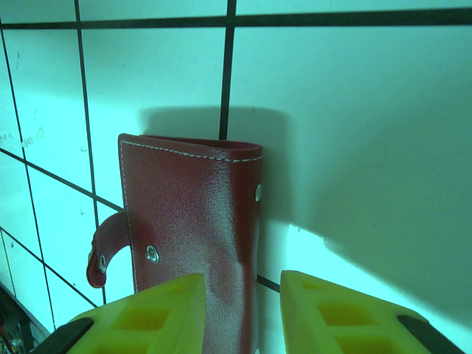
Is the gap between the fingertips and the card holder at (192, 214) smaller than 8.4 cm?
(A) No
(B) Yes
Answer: (B) Yes
